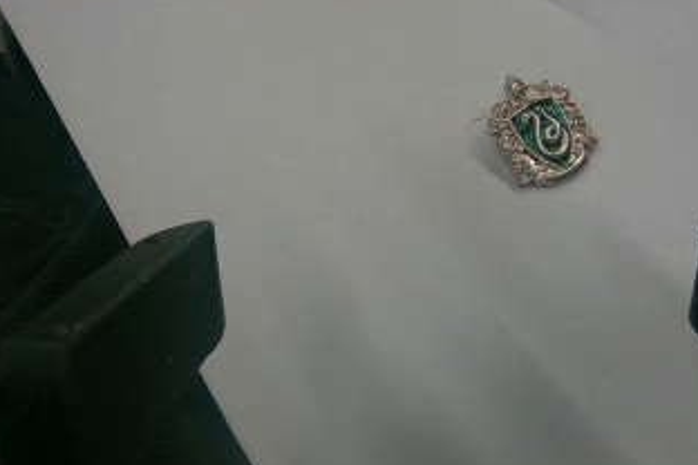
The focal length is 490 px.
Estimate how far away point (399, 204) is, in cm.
16.2
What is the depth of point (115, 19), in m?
0.221
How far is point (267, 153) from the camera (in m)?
0.176
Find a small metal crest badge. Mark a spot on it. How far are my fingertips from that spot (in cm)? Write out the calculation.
Where the fingertips would meet: pixel (451, 235), depth ≈ 11.2 cm
Small metal crest badge: pixel (540, 130), depth ≈ 16.2 cm
Forward = object depth − fingertip depth = 16.2 − 11.2 = 5.0 cm
Right of the fingertips ≈ 3.4 cm
Down from the fingertips ≈ -3.2 cm
Straight-line distance = √(forward² + right² + down²) = √(5.0² + 3.4² + (-3.2)²) = 6.8 cm
